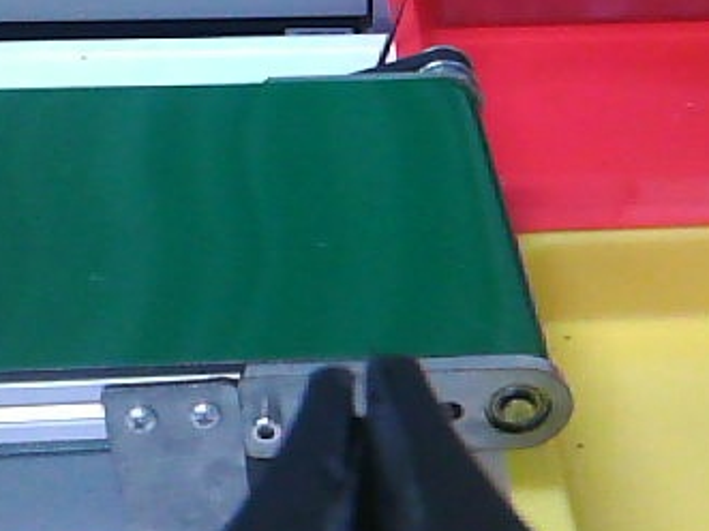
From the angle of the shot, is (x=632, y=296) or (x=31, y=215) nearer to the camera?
(x=31, y=215)

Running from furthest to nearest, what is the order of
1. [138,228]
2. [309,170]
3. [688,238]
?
1. [688,238]
2. [309,170]
3. [138,228]

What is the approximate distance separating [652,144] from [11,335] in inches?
12.25

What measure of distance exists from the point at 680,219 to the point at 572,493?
0.111m

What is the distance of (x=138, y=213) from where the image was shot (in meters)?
0.318

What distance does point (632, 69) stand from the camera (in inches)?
21.07

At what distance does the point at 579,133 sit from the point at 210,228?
23.3cm

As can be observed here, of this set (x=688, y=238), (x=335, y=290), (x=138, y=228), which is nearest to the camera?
(x=335, y=290)

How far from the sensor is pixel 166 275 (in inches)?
11.52

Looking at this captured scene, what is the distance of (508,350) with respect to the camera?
0.266 metres

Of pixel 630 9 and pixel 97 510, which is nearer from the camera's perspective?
pixel 97 510

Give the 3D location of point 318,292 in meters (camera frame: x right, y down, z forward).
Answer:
(-0.010, 0.007, 0.286)

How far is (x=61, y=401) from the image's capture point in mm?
264

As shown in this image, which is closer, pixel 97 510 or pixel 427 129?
pixel 97 510

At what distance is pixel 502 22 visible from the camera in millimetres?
575

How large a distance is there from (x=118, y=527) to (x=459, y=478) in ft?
0.792

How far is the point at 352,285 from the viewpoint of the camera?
11.35 inches

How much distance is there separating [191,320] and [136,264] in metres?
0.031

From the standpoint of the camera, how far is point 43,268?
29.6cm

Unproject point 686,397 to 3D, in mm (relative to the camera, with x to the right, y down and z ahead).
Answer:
(107, 42, 348)

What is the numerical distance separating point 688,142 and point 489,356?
0.847ft

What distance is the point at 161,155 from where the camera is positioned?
34.4 cm

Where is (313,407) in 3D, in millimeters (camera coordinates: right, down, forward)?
(-4, 13, 102)
